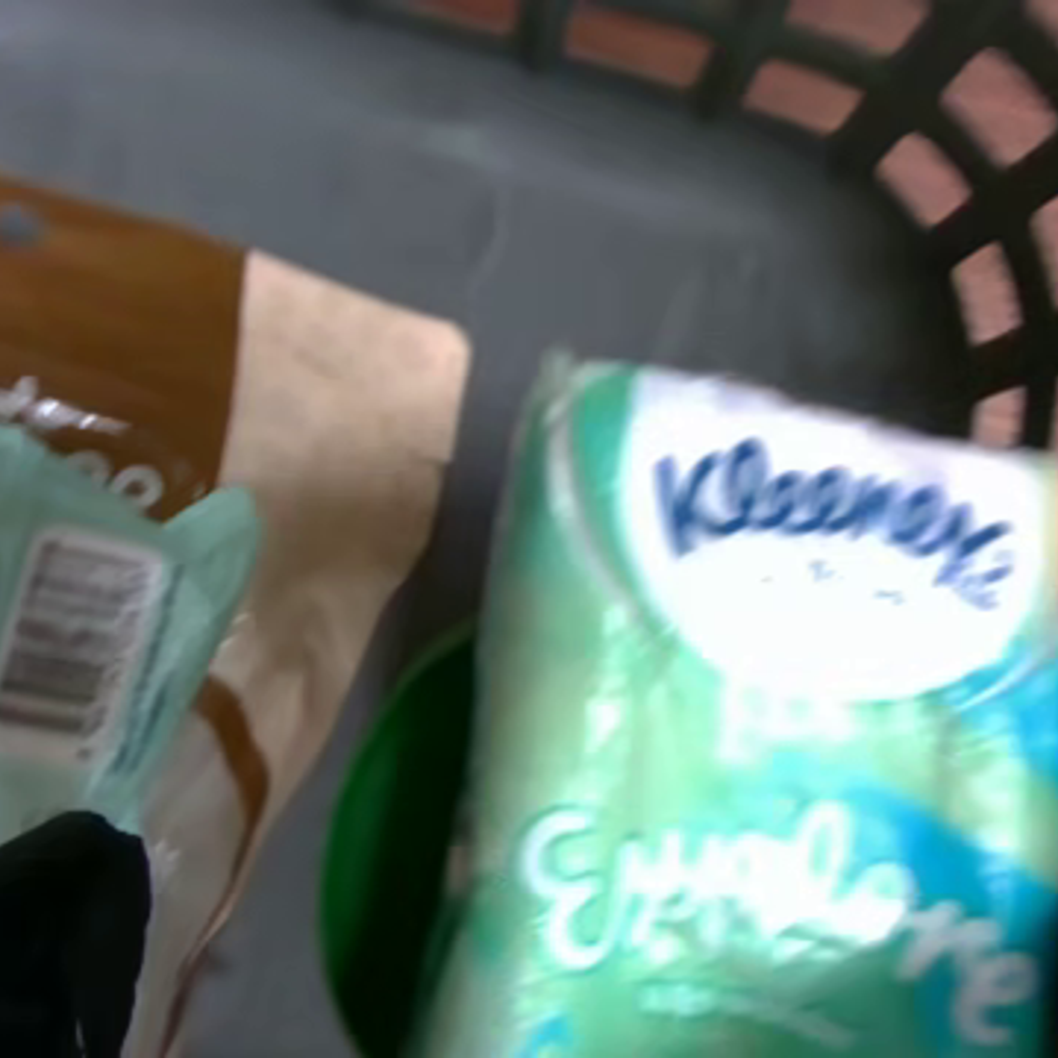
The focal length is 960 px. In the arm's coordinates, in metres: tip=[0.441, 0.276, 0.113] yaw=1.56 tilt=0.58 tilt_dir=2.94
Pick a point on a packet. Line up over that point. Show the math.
Packet: at (797, 618)
Going straight down, the gripper lands at: (578, 869)
Gap right in the image ≈ 0.014 m
Gap up in the image ≈ 0.025 m
Image right, in the arm's axes = (cos(yaw), sin(yaw)) = (cos(1.56), sin(1.56)) = (0.011, 1.000)
Image up, in the arm's axes = (-sin(yaw), cos(yaw)) = (-1.000, 0.011)
Move = gap right × image right + gap up × image up = 0.014 × (0.011, 1.000) + 0.025 × (-1.000, 0.011) = (-0.025, 0.014) m
New position = tip + move = (0.441, 0.276) + (-0.025, 0.014) = (0.416, 0.290) m
Distance to move = √((-0.025)² + 0.014²) = 0.029 m
Lined up already (within 0.02 m)? 0.029 ≥ 0.02, so no
